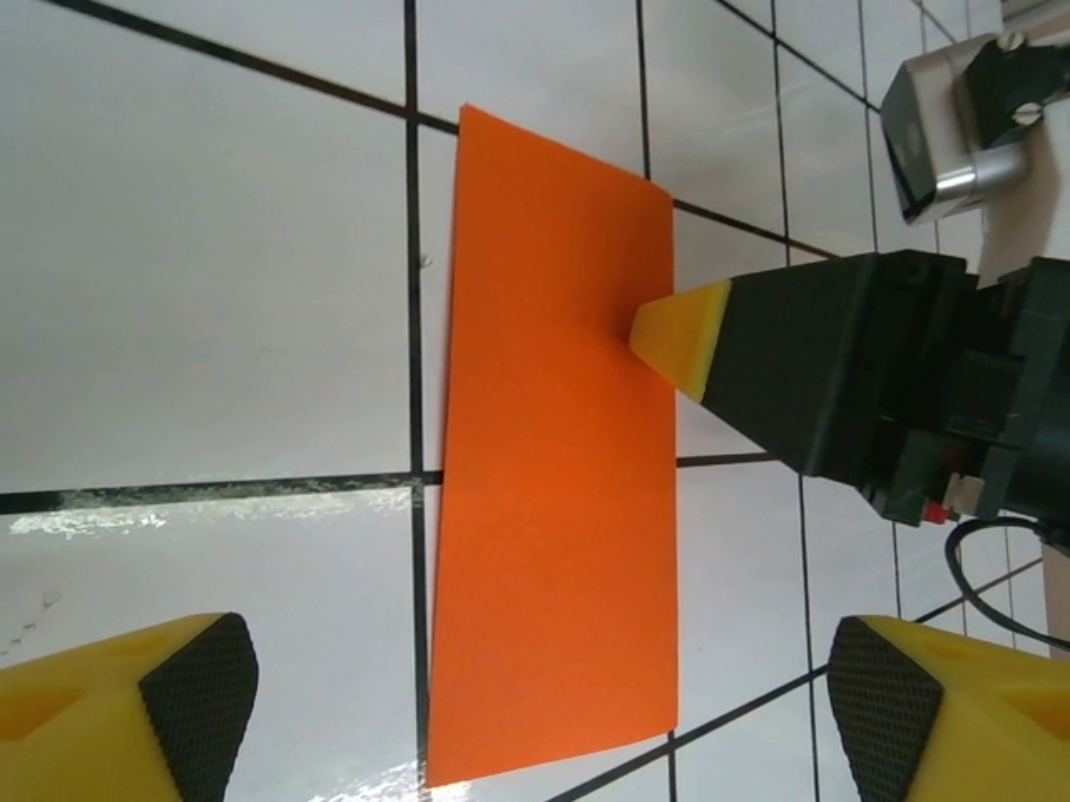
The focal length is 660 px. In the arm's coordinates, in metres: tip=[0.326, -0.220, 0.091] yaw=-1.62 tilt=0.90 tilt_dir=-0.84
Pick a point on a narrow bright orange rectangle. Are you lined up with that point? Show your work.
Narrow bright orange rectangle: pixel (552, 503)
Where the gripper would land if lowered straight down: (308, 581)
Gap right in the picture ≈ 0.076 m
Gap up in the picture ≈ 0.017 m
Picture right, in the arm's axes = (cos(yaw), sin(yaw)) = (cos(-1.62), sin(-1.62)) = (-0.049, -0.999)
Picture up, in the arm's axes = (-sin(yaw), cos(yaw)) = (0.999, -0.049)
Move = gap right × picture right + gap up × picture up = 0.076 × (-0.049, -0.999) + 0.017 × (0.999, -0.049) = (0.013, -0.077) m
Goal = tip + move = (0.326, -0.220) + (0.013, -0.077) = (0.339, -0.297) m
Distance to move = √(0.013² + (-0.077)²) = 0.078 m
Lined up (within 0.02 m)? 0.078 ≥ 0.02, so no
